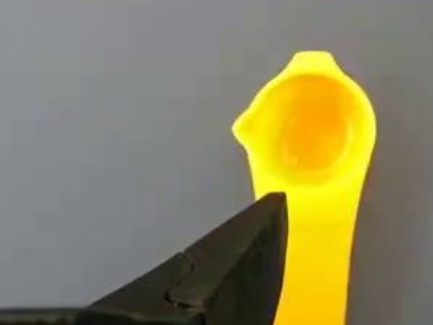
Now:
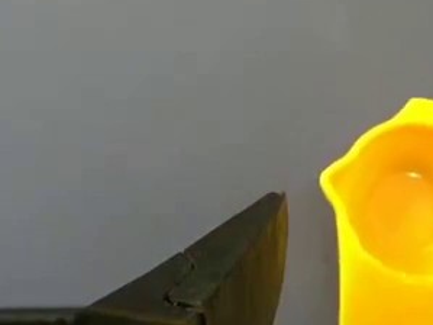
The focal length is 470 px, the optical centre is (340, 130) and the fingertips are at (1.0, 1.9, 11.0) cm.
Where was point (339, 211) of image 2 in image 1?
[252, 152]
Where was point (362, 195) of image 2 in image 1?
[272, 135]
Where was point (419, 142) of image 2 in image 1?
[310, 86]
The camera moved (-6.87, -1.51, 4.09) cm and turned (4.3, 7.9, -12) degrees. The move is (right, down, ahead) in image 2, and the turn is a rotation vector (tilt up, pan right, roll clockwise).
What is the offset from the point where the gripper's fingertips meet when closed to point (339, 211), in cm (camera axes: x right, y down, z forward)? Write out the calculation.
Same point in image 1: (252, 152)
Lens distortion: small
Corrected for the turn = (252, 152) rotated by (-4.3, -7.9, 12) degrees = (176, 162)
Shift in x = 176 - 339 = -163 px
Pixels from centre = 176 - 340 = -164 px
Depth = (focal length * move right - pixels from centre * move ahead) / shift = (470 * (-6.87) - (-164) * 4.09) / (-163) = (-3228.9 - (-670.76)) / (-163) = -2558.14 / (-163) = 15.7 cm
Right of the camera = (x - centre x) * depth / focal length = (339 - 340) * 15.7 / 470 = 0.0 cm
Down from the camera = (y - centre y) * depth / focal length = (211 - 130) * 15.7 / 470 = 2.7 cm
Offset = (right, down, depth) - fingertips = (0.0, 2.7, 15.7) - (1.0, 1.9, 11.0) = (-1.0, 0.8, 4.7) cm
Is that point where the fingertips would close? no
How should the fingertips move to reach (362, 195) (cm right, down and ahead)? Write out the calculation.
Same point in image 1: (272, 135)
Lens distortion: small
Corrected for the turn = (272, 135) rotated by (-4.3, -7.9, 12) degrees = (201, 149)
Shift in x = 201 - 362 = -161 px
Pixels from centre = 201 - 340 = -139 px
Depth = (focal length * move right - pixels from centre * move ahead) / shift = (470 * (-6.87) - (-139) * 4.09) / (-161) = (-3228.9 - (-568.51)) / (-161) = -2660.39 / (-161) = 16.5 cm
Right of the camera = (x - centre x) * depth / focal length = (362 - 340) * 16.5 / 470 = 0.8 cm
Down from the camera = (y - centre y) * depth / focal length = (195 - 130) * 16.5 / 470 = 2.3 cm
Offset = (right, down, depth) - fingertips = (0.8, 2.3, 16.5) - (1.0, 1.9, 11.0) = (-0.2, 0.4, 5.5) cm
Is that point where the fingertips would close? no
